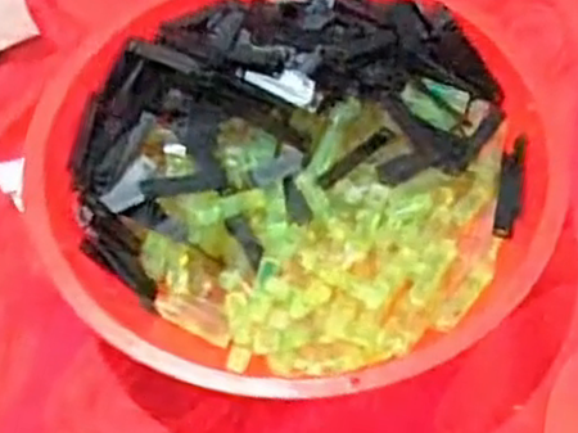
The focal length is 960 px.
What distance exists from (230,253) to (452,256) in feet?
0.361

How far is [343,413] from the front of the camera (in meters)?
0.473

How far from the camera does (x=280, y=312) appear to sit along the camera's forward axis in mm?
458

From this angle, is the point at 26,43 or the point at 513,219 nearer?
the point at 513,219

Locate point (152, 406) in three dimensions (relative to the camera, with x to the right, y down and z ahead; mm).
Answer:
(-66, 92, 464)

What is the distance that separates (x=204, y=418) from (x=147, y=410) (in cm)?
2.8

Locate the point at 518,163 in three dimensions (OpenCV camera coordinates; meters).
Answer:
(0.113, -0.026, 0.472)

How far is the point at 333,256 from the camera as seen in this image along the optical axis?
1.589 ft

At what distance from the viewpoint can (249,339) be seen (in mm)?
447

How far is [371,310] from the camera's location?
456mm

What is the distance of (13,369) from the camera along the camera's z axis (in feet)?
1.578

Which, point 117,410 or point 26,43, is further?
point 26,43

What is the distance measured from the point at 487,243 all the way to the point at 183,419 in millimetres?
170

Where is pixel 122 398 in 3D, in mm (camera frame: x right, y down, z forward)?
(-81, 89, 468)

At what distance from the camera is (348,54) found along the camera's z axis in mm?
492

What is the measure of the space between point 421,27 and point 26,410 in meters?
0.276

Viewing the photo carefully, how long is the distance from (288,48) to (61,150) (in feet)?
0.409

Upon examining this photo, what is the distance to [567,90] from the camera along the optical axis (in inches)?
21.52

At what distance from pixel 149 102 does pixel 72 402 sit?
0.502 ft

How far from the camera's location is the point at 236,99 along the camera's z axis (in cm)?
48.9
